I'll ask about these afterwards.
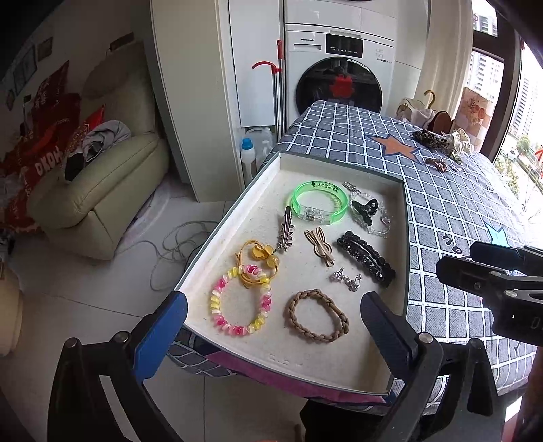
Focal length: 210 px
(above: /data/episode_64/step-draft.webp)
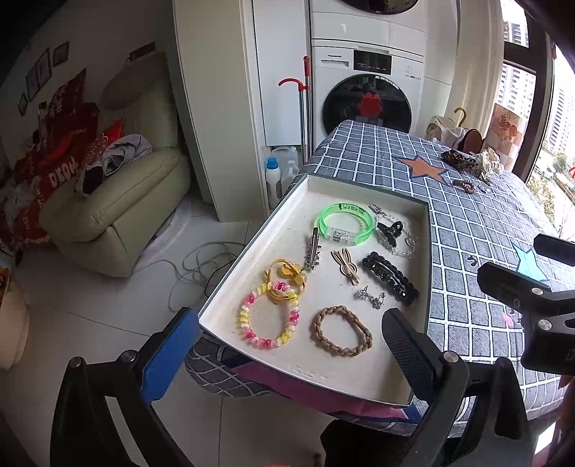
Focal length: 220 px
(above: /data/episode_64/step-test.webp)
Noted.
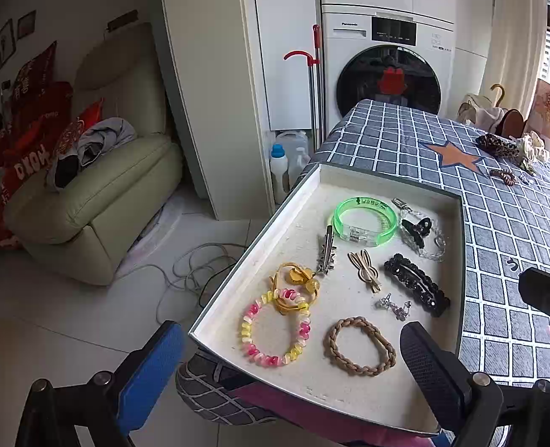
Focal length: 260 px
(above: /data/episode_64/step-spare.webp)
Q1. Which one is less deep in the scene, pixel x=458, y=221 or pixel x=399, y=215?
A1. Pixel x=458, y=221.

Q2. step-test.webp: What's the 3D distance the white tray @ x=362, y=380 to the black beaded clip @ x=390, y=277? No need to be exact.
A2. 12 centimeters.

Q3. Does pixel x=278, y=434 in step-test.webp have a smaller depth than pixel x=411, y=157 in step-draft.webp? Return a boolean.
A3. False

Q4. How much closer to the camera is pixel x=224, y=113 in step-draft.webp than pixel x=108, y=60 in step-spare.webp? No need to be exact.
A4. 14 centimeters.

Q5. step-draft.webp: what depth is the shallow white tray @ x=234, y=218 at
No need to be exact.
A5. 26 centimeters.

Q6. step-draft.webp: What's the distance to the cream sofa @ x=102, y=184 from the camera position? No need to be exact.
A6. 55 centimeters.

